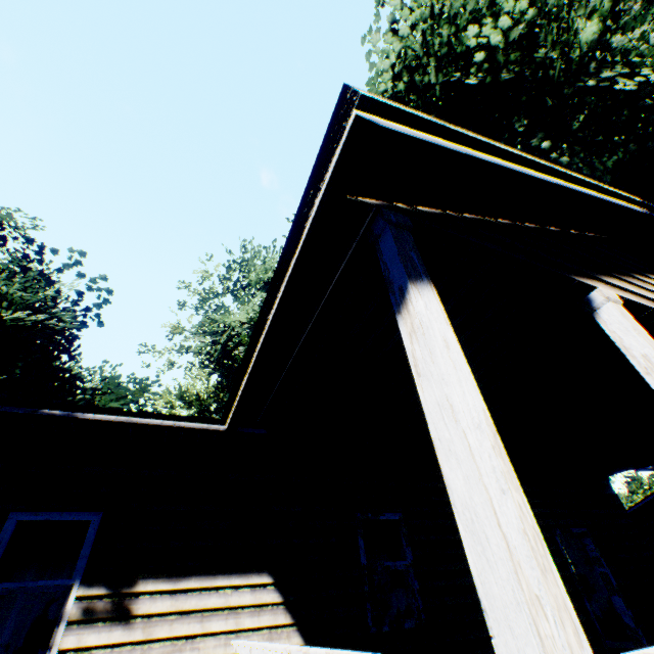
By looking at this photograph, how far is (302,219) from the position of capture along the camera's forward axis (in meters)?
2.40

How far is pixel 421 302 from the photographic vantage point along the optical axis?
184 cm

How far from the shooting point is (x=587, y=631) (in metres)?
6.20

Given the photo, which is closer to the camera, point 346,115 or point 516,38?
point 346,115

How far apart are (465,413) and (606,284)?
3285 millimetres

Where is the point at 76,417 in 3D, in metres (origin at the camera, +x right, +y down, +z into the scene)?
(-3.17, 1.14, 4.14)

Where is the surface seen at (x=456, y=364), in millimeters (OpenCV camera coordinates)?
(633, 183, 1601)

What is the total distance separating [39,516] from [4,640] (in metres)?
10.3

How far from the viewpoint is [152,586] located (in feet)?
14.2

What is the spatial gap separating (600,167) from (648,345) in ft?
24.1

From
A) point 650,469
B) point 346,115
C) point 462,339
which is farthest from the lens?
point 650,469

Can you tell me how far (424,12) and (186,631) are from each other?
1179 centimetres

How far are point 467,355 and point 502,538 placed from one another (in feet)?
10.3

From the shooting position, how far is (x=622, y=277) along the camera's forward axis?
13.0ft

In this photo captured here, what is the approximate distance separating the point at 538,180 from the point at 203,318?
18.2m

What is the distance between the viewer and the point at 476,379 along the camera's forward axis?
4.48m

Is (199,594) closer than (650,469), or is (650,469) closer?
(199,594)

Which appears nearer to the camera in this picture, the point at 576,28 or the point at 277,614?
the point at 277,614

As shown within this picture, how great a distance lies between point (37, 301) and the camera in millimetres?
28328

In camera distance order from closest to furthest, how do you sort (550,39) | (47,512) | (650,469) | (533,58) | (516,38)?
(47,512), (550,39), (533,58), (516,38), (650,469)

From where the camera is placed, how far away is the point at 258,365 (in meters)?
3.59

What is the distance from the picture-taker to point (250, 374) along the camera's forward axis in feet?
12.2

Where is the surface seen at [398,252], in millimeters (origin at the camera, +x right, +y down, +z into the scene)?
(460, -480, 2117)
